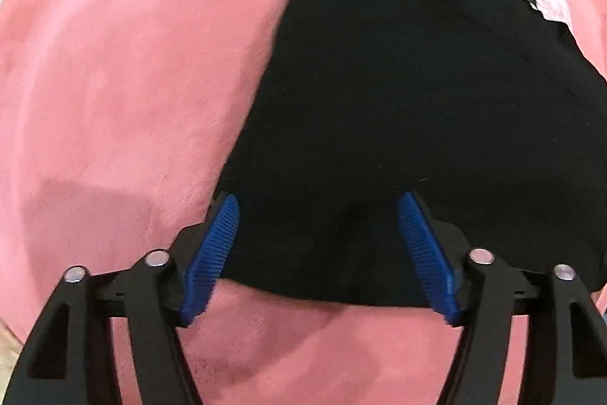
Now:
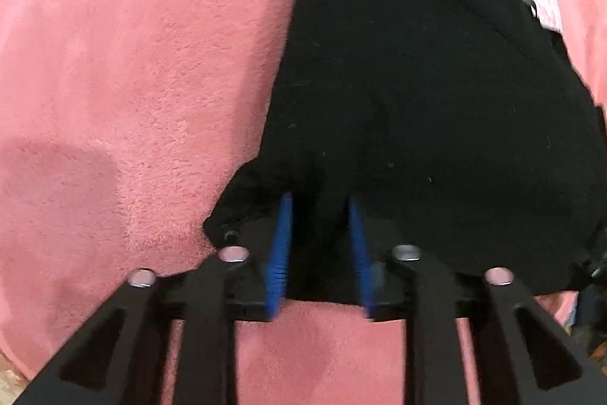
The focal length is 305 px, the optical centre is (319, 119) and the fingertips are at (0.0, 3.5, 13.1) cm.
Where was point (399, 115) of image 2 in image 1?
[389, 118]
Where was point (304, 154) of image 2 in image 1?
[290, 162]
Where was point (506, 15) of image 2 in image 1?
[498, 15]
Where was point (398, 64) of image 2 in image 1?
[385, 71]
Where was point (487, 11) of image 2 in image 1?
[477, 13]
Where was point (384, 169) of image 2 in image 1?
[373, 172]
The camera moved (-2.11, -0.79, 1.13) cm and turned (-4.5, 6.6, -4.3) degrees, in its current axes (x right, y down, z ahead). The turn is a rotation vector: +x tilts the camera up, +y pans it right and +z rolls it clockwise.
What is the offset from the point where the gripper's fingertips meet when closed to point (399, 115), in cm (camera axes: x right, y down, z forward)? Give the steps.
Same point in image 1: (389, 118)
Lens distortion: small
Corrected for the turn = (389, 118) rotated by (4.5, -6.6, 4.3) degrees = (354, 98)
Parallax in x = 354 − 399 = -45 px
Pixels from centre = 354 − 319 = 35 px
Depth = (focal length × move right − pixels from centre × move ahead) / parallax = (305 × (-2.11) − 35 × 1.13) / (-45) = (-643.55 − 39.55) / (-45) = -683.1 / (-45) = 15.2 cm
Right of the camera = (x − centre x) × depth / focal length = (399 − 319) × 15.2 / 305 = 4.0 cm
Down from the camera = (y − centre y) × depth / focal length = (115 − 119) × 15.2 / 305 = -0.2 cm
From the fingertips = (right, down, depth) − fingertips = (4.0, -0.2, 15.2) − (0.0, 3.5, 13.1) = (4.0, -3.7, 2.1) cm
Between the fingers? no
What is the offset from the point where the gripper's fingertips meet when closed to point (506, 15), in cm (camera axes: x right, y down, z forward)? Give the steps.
Same point in image 1: (498, 15)
Lens distortion: large, but it mostly cancels out here
Corrected for the turn = (498, 15) rotated by (4.5, -6.6, 4.3) degrees = (465, 7)
Parallax in x = 465 − 506 = -41 px
Pixels from centre = 465 − 319 = 146 px
Depth = (focal length × move right − pixels from centre × move ahead) / parallax = (305 × (-2.11) − 146 × 1.13) / (-41) = (-643.55 − 164.98) / (-41) = -808.53 / (-41) = 19.7 cm
Right of the camera ≈ 14.7 cm
Down from the camera ≈ -8.2 cm
From the fingertips = (right, down, depth) − fingertips = (14.7, -8.2, 19.7) − (0.0, 3.5, 13.1) = (14.7, -11.7, 6.6) cm
Between the fingers? no
